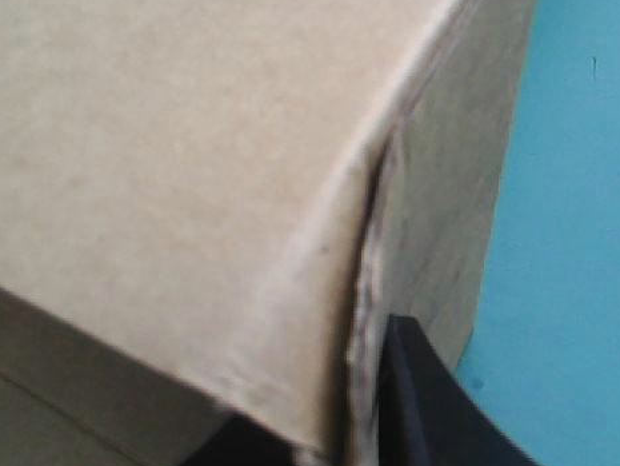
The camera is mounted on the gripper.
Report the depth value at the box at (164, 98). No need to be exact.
9 centimeters.
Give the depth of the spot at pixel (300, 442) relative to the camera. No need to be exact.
8 centimeters.
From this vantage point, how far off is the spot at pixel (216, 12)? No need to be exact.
9 centimeters.
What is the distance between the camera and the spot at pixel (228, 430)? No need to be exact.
8 centimeters.
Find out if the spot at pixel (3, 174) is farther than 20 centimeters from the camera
No.
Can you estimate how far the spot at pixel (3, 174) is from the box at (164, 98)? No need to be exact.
2 centimeters.
